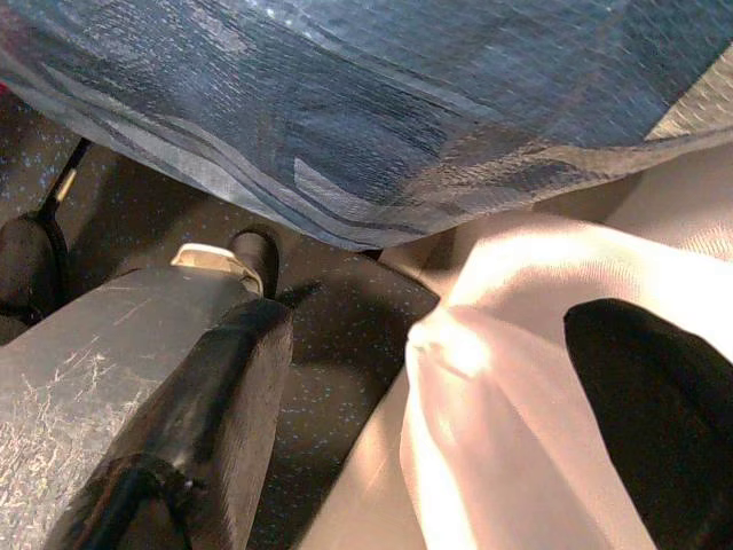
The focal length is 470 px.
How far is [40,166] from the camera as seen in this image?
568 mm

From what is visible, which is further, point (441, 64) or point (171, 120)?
point (171, 120)

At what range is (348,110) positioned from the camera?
12.3 centimetres

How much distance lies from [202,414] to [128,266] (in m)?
0.62

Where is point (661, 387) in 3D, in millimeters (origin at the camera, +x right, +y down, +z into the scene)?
(47, 19, 73)

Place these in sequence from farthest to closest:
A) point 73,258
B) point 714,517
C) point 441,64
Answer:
1. point 73,258
2. point 441,64
3. point 714,517

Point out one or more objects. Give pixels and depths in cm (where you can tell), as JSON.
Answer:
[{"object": "speckled dark floor", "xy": [345, 332], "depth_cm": 64.7}, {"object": "pale cloth", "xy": [515, 379]}]

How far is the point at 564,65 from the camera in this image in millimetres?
90

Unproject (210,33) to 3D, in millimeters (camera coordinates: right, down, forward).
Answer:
(-39, -58, 114)

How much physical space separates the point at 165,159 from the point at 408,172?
0.20 metres

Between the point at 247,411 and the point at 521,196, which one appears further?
the point at 521,196

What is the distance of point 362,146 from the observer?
140 mm

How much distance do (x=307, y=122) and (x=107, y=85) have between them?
104 mm

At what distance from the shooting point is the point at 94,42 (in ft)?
0.49

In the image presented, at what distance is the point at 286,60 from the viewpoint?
0.11 metres

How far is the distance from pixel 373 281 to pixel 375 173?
18.98 inches

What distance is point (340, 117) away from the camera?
128 mm

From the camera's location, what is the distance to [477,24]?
85 mm
